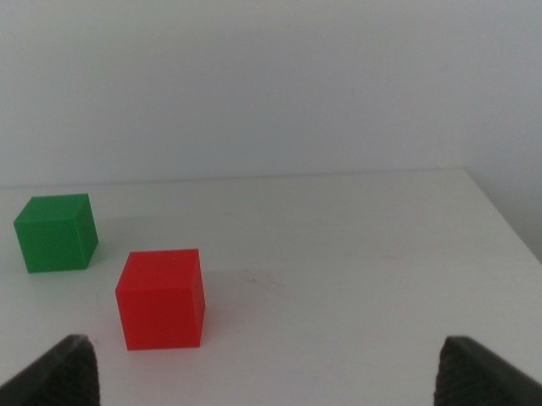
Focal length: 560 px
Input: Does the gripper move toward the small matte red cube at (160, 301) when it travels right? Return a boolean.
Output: False
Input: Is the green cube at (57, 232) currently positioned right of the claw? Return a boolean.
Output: False
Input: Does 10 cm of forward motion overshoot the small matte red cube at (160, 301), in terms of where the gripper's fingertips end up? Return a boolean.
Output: False
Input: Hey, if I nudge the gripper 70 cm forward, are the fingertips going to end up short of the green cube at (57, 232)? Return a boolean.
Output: False
